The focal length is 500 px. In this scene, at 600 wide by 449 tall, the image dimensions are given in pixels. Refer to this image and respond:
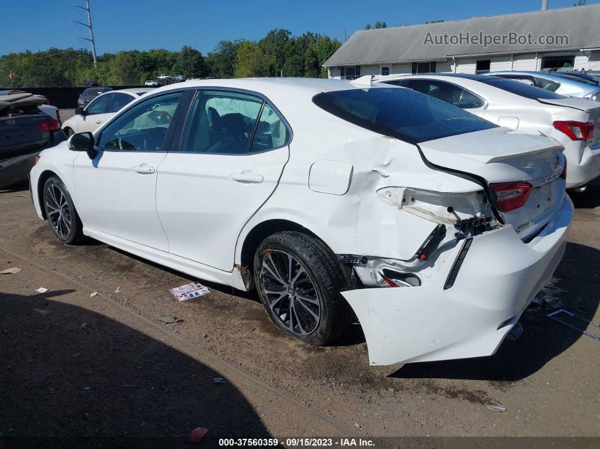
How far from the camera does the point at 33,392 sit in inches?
117

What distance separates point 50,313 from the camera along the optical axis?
4016 millimetres

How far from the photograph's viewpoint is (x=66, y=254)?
5426 millimetres

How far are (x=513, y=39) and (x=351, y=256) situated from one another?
4143 centimetres

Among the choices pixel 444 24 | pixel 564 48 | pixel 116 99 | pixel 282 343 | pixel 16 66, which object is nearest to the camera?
pixel 282 343

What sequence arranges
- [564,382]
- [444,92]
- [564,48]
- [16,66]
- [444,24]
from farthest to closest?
1. [16,66]
2. [444,24]
3. [564,48]
4. [444,92]
5. [564,382]

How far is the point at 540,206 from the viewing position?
124 inches

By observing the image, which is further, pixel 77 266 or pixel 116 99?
pixel 116 99

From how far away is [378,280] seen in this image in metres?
2.92

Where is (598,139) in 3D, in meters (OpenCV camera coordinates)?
(3.79, -1.08, 6.39)

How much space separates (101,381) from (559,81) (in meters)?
11.2

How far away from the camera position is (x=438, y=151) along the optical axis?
2865 mm

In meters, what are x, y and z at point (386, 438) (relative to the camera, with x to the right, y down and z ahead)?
(0.45, 1.12, 2.63)

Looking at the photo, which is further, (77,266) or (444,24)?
(444,24)

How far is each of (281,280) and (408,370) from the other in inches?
40.3

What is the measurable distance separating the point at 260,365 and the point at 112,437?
100 cm

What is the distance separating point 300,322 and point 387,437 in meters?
1.06

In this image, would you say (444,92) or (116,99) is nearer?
(444,92)

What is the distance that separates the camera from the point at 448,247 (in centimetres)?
267

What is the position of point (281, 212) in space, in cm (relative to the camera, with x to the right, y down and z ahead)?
(-12, -8, 330)

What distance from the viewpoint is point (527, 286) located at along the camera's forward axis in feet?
9.11

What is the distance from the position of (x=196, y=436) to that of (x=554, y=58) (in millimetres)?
40952

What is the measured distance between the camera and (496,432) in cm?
264
